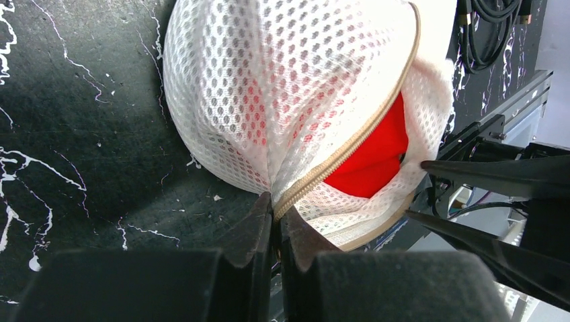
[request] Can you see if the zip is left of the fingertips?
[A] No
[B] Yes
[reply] A
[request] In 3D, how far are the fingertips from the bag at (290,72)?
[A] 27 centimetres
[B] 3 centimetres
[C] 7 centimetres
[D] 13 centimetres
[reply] C
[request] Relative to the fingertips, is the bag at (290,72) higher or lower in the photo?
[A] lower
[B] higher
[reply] B
